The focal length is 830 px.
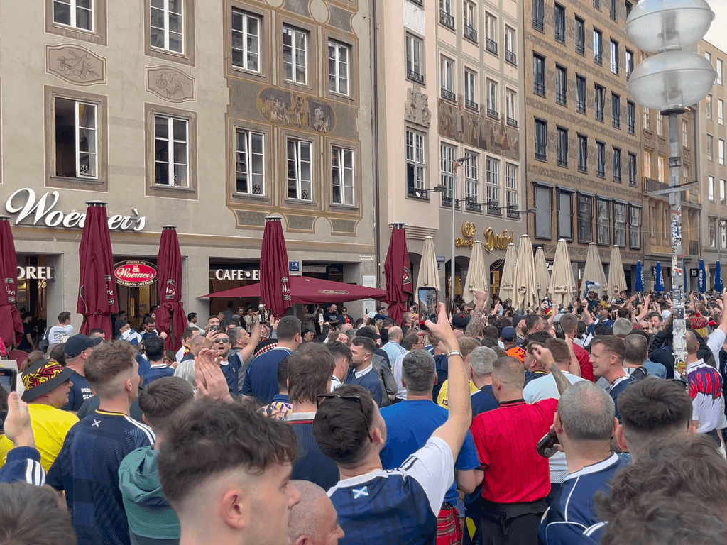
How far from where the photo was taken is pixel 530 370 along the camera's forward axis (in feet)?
24.3

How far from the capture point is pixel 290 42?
24439 millimetres

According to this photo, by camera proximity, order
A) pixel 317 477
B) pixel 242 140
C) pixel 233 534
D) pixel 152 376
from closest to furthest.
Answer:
1. pixel 233 534
2. pixel 317 477
3. pixel 152 376
4. pixel 242 140

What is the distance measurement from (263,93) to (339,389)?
20641 millimetres

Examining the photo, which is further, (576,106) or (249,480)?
(576,106)

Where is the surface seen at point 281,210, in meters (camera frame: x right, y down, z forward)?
(-2.34, -1.78, 23.84)

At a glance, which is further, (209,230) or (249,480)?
(209,230)

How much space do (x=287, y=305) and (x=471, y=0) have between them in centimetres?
1920

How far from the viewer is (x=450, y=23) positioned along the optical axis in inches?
1197

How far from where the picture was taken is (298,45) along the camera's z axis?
24667mm

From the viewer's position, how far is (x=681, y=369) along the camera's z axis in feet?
19.8

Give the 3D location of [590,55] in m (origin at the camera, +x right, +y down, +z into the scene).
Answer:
(11.54, -11.03, 41.87)

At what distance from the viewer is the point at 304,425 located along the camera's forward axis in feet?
15.0

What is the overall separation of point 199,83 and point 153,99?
1504 mm

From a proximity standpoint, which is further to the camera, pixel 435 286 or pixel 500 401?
pixel 435 286

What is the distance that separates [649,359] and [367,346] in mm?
3628

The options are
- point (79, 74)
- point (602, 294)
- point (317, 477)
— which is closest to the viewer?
point (317, 477)

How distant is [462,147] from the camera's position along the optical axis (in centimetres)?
3080

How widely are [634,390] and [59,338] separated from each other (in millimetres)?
12917

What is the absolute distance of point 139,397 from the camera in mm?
4474

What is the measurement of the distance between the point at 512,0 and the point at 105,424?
110ft

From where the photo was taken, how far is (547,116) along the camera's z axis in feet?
122

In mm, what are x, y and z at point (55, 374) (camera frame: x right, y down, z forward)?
(-1965, 651, 5370)
